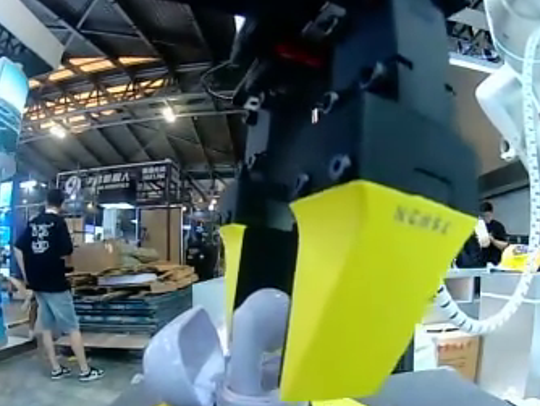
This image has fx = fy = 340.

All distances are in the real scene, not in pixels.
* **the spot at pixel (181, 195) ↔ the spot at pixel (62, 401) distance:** 4.5m
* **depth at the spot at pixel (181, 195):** 5.8m
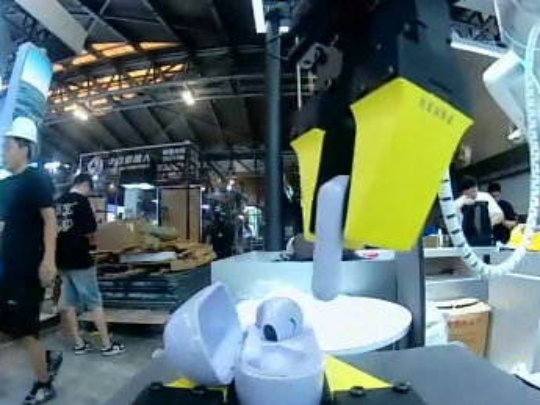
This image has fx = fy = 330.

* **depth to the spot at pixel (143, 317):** 2.6m
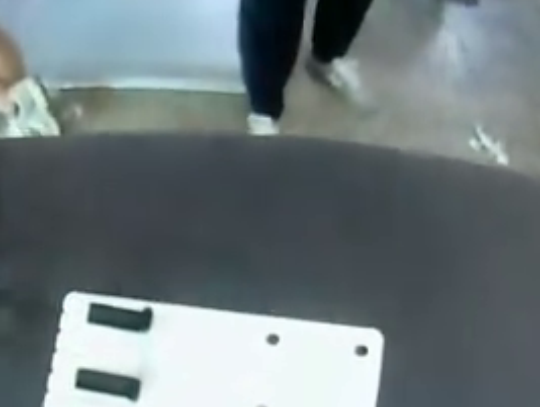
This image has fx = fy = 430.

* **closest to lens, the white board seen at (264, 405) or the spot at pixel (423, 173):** The white board seen at (264, 405)
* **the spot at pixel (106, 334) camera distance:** 0.3m
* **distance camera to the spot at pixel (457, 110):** 1.4m
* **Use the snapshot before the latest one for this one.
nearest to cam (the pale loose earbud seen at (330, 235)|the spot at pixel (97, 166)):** The pale loose earbud seen at (330, 235)
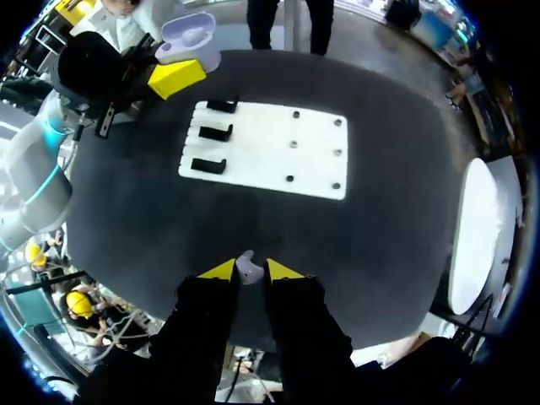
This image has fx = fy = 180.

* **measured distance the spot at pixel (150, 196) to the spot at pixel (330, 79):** 0.4m
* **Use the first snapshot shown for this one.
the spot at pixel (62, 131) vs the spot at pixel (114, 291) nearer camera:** The spot at pixel (114, 291)
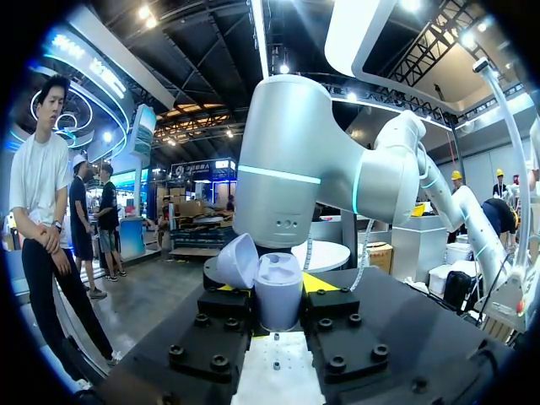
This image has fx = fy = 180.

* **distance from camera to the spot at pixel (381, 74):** 2.4m
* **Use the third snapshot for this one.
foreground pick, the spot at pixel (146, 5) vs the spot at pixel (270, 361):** The spot at pixel (270, 361)
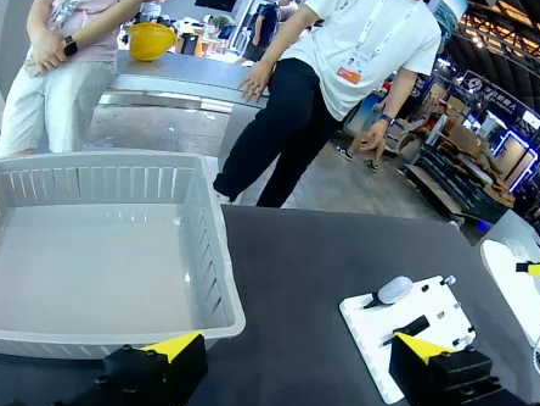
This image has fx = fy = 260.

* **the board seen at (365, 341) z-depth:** 0.3m
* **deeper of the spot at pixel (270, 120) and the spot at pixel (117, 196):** The spot at pixel (270, 120)
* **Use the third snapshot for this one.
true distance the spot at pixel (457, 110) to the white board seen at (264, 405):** 1.3m
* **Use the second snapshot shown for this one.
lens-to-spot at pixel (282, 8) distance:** 3.0m
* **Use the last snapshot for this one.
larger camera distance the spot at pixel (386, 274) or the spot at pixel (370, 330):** The spot at pixel (386, 274)
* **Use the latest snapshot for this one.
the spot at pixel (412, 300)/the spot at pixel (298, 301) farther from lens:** The spot at pixel (412, 300)
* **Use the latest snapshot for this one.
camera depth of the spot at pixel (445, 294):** 0.4m
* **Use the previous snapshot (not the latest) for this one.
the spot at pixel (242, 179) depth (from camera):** 0.2m
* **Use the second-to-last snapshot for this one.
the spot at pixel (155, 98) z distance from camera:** 2.6m
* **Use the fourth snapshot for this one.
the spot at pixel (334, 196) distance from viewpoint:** 0.3m
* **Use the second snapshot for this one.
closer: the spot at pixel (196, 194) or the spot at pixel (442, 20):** The spot at pixel (442, 20)
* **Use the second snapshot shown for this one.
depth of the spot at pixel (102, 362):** 2.0m
